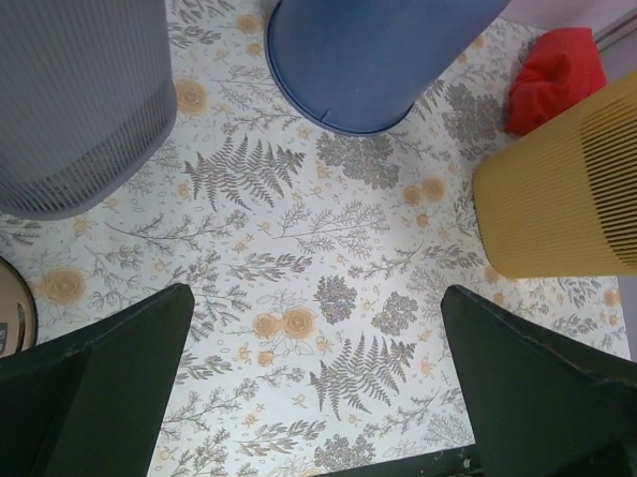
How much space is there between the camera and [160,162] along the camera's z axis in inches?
19.67

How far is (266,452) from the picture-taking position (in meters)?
0.480

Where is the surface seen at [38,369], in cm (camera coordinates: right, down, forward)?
(-5.1, 2.4, 7.5)

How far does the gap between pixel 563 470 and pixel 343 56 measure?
0.461 metres

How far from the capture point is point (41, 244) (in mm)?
442

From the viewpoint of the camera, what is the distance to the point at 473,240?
637 millimetres

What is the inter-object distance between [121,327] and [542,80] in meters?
0.767

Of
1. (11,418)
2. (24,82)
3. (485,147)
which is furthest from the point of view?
(485,147)

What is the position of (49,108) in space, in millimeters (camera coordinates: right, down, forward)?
(-193, -93, 300)

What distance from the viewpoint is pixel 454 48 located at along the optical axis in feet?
1.459

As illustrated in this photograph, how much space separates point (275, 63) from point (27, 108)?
0.346m

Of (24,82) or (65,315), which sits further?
(65,315)

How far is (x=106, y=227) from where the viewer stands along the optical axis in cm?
46.7

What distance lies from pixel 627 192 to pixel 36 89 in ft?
1.724

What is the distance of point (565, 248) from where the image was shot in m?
0.505

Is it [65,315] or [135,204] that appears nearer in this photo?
[65,315]

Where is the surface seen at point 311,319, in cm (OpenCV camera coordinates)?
(-0.9, 10.3, 52.7)

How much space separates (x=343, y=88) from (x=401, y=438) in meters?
0.454

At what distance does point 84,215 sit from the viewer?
462 mm

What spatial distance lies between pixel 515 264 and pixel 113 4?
0.569 meters

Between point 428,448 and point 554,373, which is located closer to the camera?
point 554,373

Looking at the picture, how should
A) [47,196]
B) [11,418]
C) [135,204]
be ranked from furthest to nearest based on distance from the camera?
[135,204] → [47,196] → [11,418]

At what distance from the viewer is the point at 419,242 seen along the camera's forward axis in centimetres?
60.3
